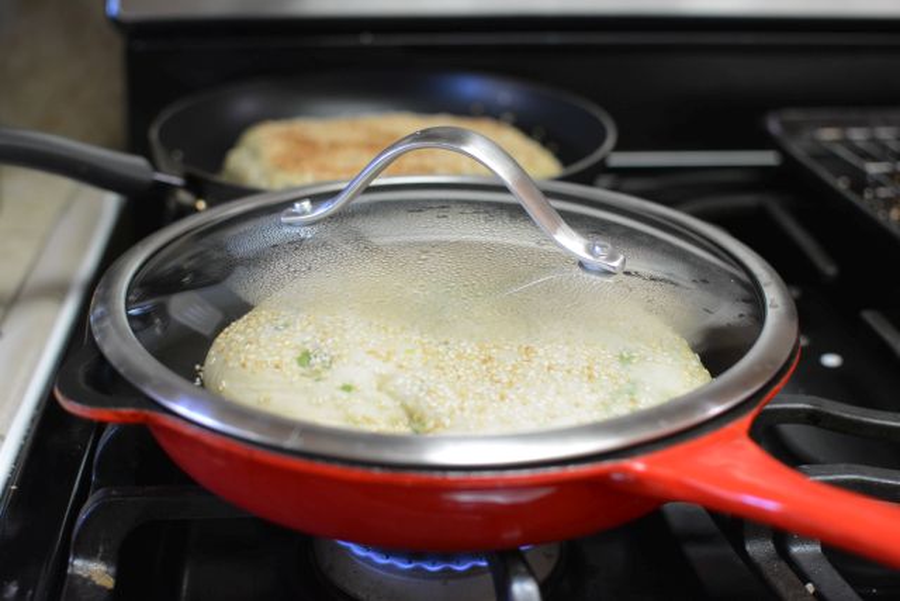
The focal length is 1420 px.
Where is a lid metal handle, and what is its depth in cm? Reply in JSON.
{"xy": [490, 161], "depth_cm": 54.5}
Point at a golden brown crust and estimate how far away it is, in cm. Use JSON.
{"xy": [360, 147], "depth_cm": 84.6}
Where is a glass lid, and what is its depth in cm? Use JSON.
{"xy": [446, 325], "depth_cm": 55.0}
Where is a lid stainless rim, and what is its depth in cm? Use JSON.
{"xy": [445, 448], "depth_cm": 45.7}
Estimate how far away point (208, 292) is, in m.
0.583
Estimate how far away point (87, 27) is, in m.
0.995
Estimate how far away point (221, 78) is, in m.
0.944
